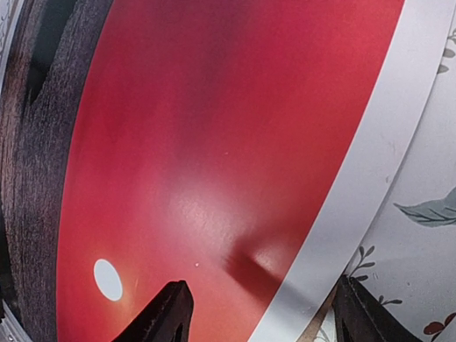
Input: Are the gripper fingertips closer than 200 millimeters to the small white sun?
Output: yes
